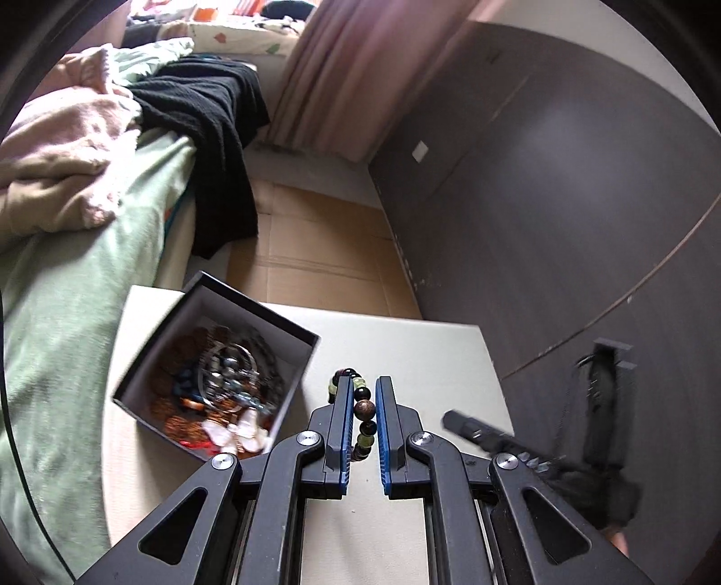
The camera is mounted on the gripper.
How far does the surface at [388, 195] lie from the point of view of this shot (metres)?
I'd estimate 1.321 m.
Which one is farther, camera-wise: the surface at [153, 196] or the surface at [401, 126]?
The surface at [401, 126], I'd say.
What distance is the surface at [148, 224] from the camera at (metres)?
Depth: 0.257 m.
How far off is the surface at [191, 457] from the surface at [401, 126] (metres)?
Close to 1.608 m.
From where this photo was taken, how far away is the surface at [360, 239] (metres)?
Roughly 1.124 m from the viewpoint.
